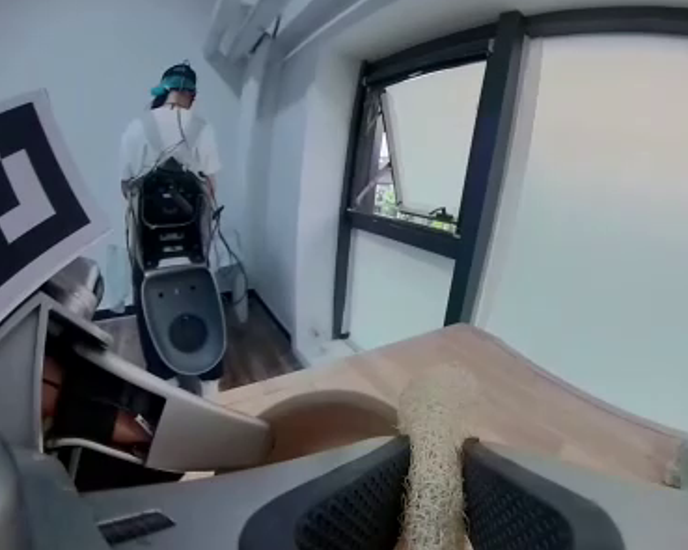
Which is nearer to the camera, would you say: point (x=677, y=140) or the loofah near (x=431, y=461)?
The loofah near (x=431, y=461).
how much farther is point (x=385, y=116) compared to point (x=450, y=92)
16.7 inches.
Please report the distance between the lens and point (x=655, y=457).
7.7 inches.
